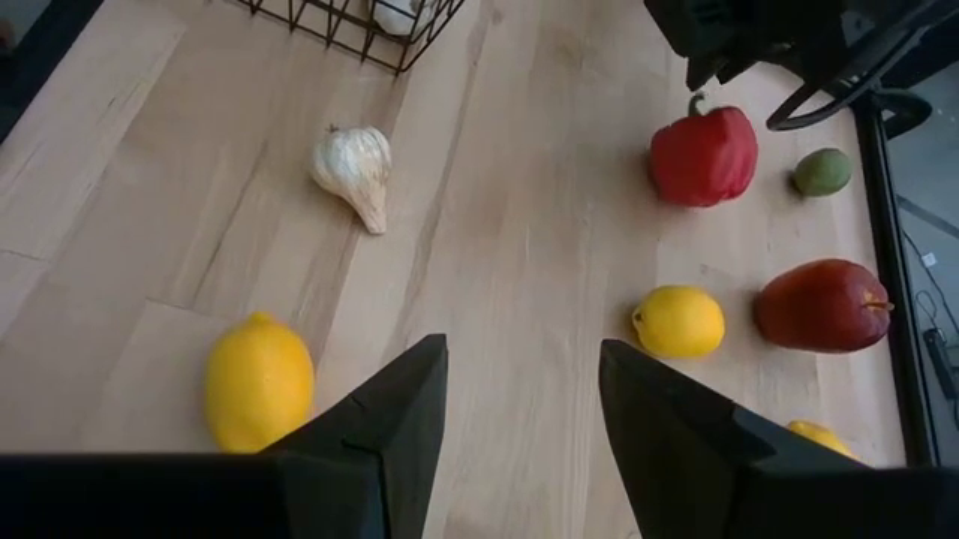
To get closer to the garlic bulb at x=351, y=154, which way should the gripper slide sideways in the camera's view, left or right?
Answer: Left
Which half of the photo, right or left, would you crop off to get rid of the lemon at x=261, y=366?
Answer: Left
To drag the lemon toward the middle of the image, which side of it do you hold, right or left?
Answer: Right
